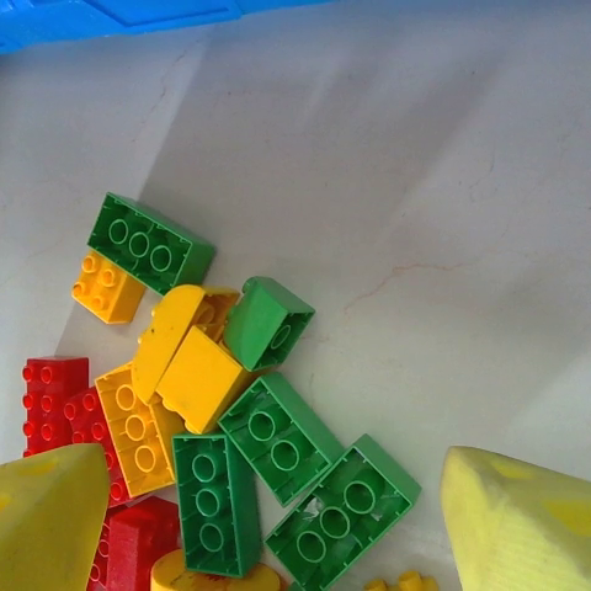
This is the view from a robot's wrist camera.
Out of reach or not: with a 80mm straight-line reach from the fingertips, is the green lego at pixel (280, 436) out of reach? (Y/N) Y
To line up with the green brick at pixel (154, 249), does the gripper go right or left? left
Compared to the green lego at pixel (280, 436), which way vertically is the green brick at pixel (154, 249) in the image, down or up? up
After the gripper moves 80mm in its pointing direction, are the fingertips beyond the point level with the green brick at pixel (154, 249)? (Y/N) N
